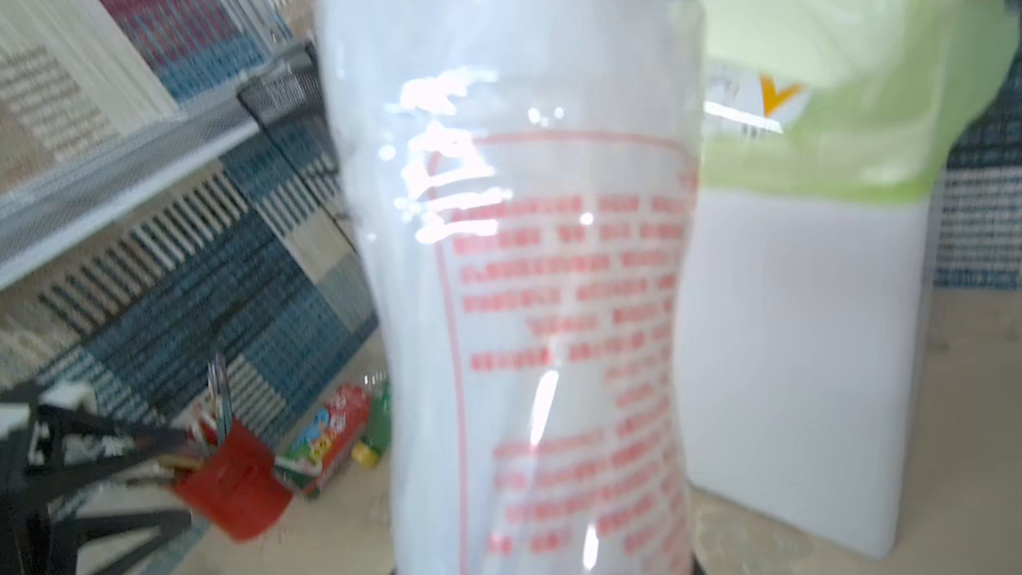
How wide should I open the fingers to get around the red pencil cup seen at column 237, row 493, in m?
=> Approx. 0.109 m.
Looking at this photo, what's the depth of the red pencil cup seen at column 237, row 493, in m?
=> Approx. 0.547 m.
